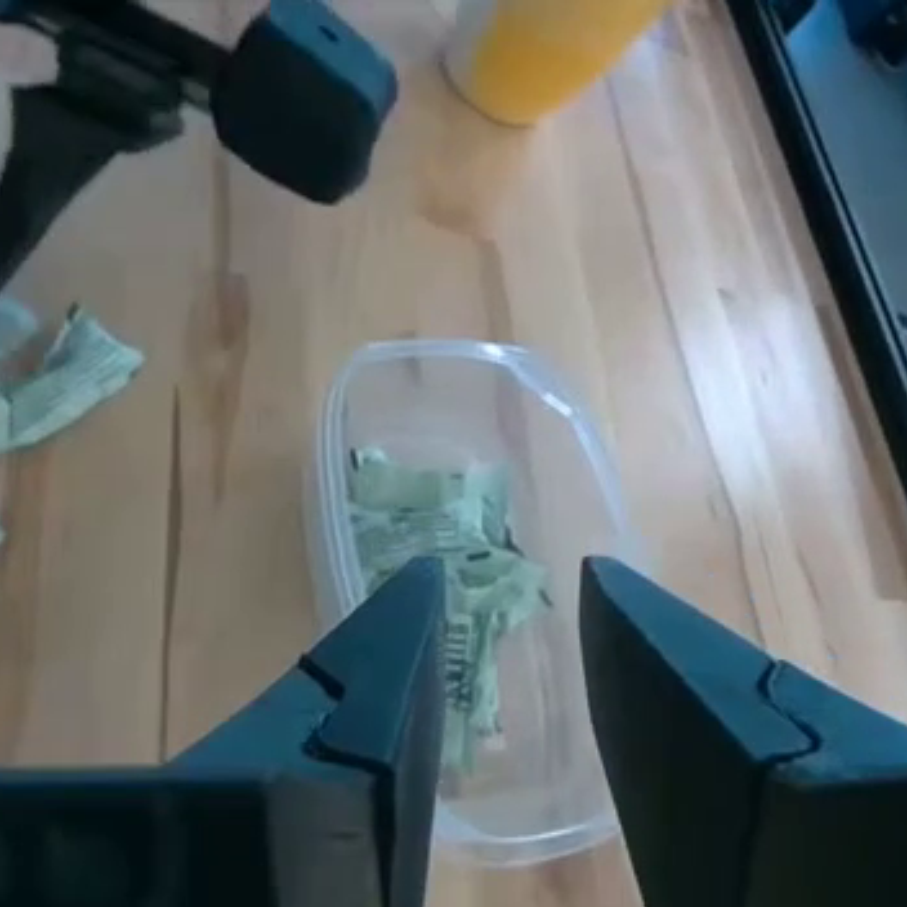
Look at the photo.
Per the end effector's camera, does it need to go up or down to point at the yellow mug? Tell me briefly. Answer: In the picture, up.
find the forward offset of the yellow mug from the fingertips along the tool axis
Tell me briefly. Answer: Approximately 29.8 cm.
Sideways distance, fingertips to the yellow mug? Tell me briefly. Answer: Probably 2.4 cm right.
